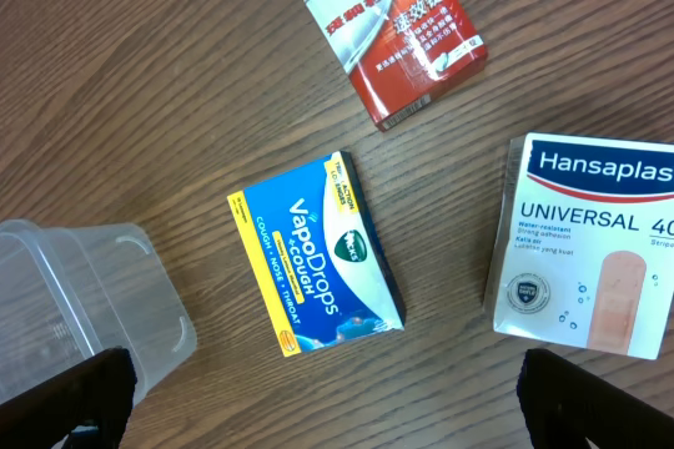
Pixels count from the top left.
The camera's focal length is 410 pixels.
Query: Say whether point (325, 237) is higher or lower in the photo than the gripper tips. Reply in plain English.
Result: In the photo, point (325, 237) appears higher than the gripper tips.
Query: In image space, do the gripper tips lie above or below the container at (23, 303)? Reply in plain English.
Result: The gripper tips appear below the container at (23, 303) in the image.
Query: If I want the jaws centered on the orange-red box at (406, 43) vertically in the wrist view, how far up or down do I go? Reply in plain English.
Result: To line the gripper up with the orange-red box in its own frame, it must move 0.069 metres up.
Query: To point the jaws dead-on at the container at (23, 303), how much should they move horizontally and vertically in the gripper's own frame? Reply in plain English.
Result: In the gripper's own frame, pointing the fingers straight at the container at (23, 303) calls for a shift of 0.187 metres left and 0.079 metres down.
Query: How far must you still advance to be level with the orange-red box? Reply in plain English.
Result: The gripper's remaining advance to be level with the orange-red box is 0.170 metres.
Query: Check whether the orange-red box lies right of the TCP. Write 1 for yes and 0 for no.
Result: 1
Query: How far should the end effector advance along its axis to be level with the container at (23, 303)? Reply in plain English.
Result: The along-axis distance from the fingertips to the container at (23, 303) works out to 0.134 metres.
